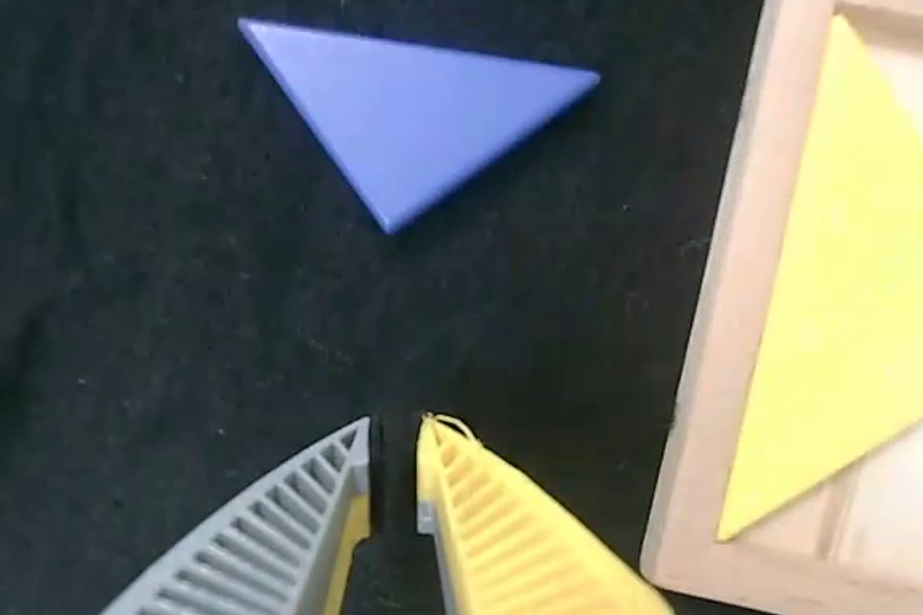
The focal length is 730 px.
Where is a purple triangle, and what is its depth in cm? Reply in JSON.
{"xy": [407, 108], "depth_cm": 12.8}
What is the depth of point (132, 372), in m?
0.14
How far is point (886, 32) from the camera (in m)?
0.13
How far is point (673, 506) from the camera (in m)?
0.13
